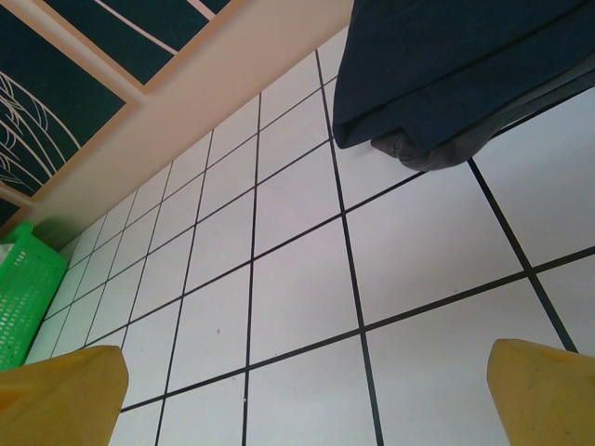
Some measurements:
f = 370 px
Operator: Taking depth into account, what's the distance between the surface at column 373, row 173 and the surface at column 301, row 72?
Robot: roughly 24.6 centimetres
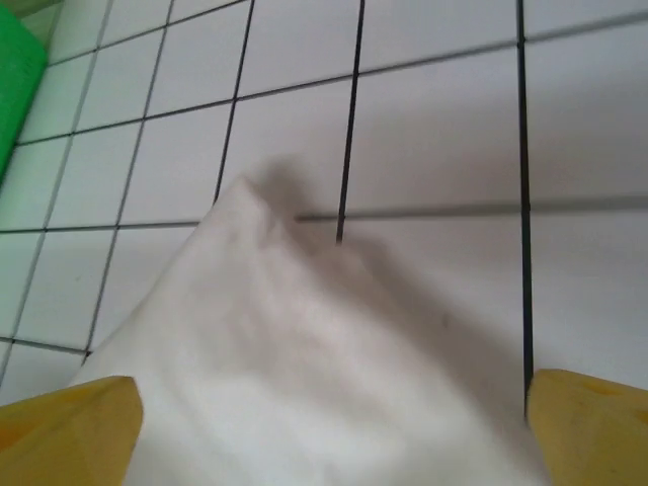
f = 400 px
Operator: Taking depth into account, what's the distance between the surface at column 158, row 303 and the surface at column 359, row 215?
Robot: roughly 12.9 centimetres
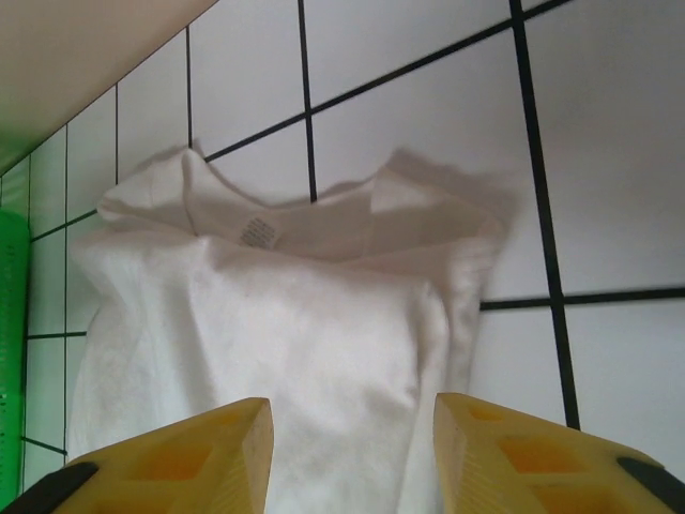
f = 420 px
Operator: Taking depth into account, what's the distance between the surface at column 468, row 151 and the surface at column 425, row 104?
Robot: roughly 2.8 centimetres
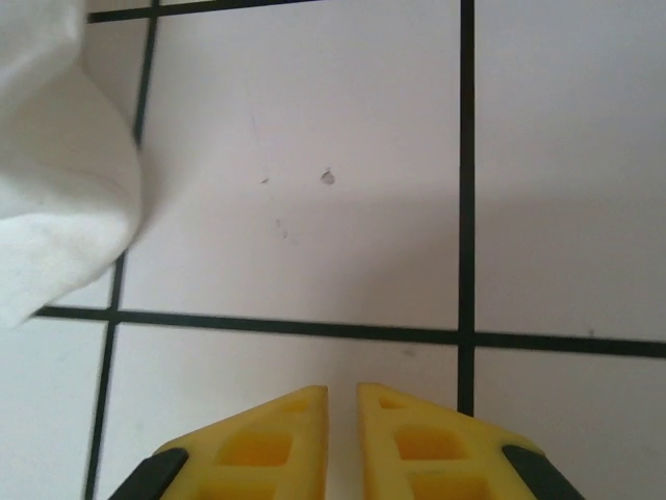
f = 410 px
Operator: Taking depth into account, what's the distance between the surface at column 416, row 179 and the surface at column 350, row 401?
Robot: roughly 6.0 centimetres
